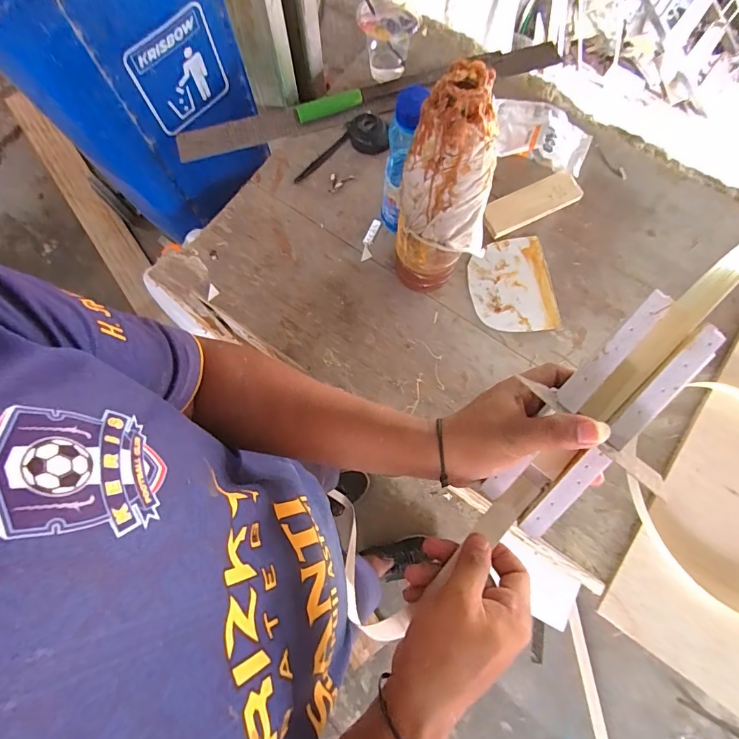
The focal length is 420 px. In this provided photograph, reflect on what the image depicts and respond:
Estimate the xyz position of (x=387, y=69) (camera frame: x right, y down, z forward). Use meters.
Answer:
(0.030, -0.511, 0.709)

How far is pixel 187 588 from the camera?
200 mm

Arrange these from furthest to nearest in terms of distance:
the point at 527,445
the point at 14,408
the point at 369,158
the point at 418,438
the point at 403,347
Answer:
the point at 369,158 > the point at 403,347 > the point at 418,438 > the point at 527,445 > the point at 14,408

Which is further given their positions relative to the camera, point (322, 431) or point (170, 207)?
point (170, 207)

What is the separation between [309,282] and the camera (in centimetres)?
61.4

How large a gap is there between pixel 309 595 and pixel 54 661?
19.3cm

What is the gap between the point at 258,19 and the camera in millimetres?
575

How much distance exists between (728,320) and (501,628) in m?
0.59

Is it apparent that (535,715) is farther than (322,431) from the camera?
Yes

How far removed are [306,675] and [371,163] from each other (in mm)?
660

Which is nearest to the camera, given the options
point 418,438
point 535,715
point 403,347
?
point 418,438

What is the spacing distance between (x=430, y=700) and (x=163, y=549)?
180 mm

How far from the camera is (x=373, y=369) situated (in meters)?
0.58

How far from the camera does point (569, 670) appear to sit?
1161 mm

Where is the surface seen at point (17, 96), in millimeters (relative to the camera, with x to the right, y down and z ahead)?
(-1400, -1088, 1674)

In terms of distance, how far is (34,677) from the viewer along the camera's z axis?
135 millimetres

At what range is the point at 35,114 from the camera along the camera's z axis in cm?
160.9

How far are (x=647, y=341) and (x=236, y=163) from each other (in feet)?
3.43

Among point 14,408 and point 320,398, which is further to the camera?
point 320,398

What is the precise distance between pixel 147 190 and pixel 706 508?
1.36 metres

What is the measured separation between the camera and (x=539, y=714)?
114.8cm

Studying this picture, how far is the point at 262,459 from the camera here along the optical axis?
0.41 meters

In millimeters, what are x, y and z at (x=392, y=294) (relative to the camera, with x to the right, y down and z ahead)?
(34, -110, 612)
